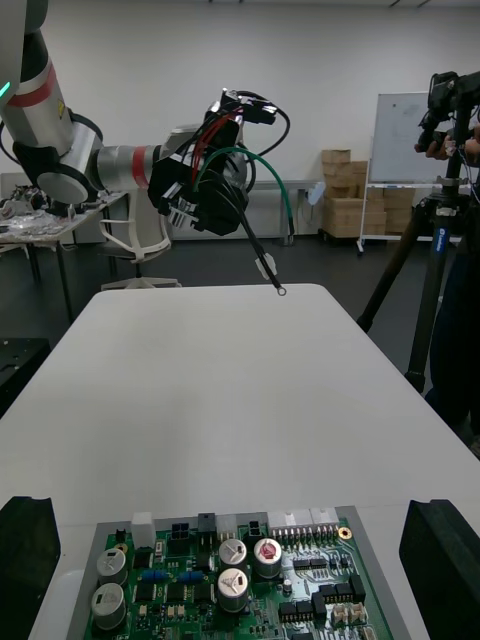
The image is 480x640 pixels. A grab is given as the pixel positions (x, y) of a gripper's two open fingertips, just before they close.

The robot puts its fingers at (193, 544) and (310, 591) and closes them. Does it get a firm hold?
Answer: Yes

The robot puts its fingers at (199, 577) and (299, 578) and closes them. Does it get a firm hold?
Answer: Yes

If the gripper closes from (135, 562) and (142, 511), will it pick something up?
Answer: Yes

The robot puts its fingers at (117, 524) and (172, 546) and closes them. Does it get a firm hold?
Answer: Yes

